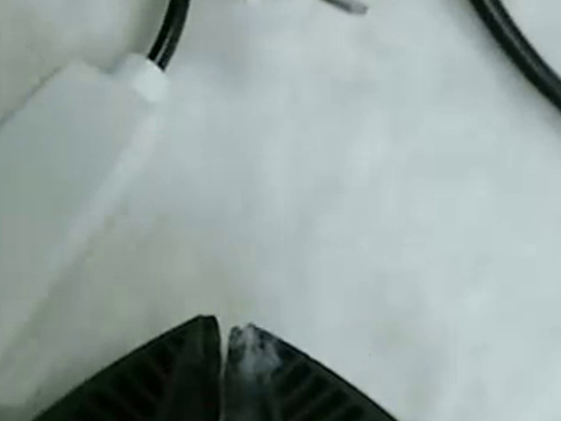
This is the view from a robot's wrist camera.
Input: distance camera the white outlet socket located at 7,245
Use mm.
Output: Around 107 millimetres.
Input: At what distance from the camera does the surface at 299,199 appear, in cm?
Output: It's about 14.0 centimetres away.
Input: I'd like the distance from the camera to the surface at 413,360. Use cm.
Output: It's 13.8 centimetres away.
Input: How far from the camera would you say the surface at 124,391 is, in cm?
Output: Depth: 11.2 centimetres.
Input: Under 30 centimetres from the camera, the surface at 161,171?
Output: Yes.
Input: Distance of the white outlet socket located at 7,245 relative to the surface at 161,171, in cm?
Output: I'd say 3.9 centimetres.
